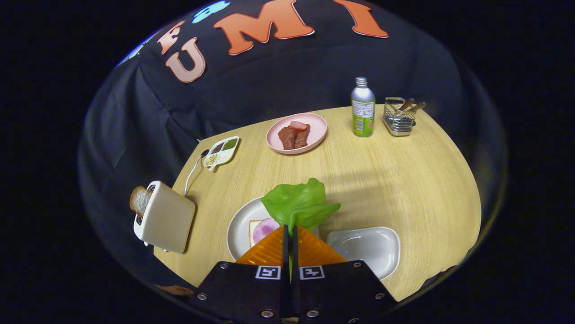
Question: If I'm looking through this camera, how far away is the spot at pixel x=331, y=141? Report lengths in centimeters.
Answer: 41.4

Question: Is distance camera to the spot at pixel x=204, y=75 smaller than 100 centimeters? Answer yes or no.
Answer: Yes.

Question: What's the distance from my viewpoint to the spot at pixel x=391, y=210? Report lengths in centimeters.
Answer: 23.2

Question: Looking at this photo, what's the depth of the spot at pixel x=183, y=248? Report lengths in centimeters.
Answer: 27.4

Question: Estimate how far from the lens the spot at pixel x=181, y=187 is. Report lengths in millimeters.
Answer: 491

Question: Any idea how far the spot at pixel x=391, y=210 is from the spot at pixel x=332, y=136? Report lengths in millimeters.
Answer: 293

